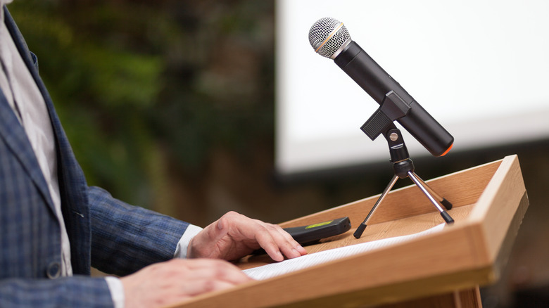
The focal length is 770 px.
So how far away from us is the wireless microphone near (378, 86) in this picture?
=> 104.2 cm
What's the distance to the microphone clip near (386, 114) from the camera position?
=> 104.1 cm
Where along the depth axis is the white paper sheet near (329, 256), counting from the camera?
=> 93.4 cm
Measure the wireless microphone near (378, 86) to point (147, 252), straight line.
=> 43.5 cm
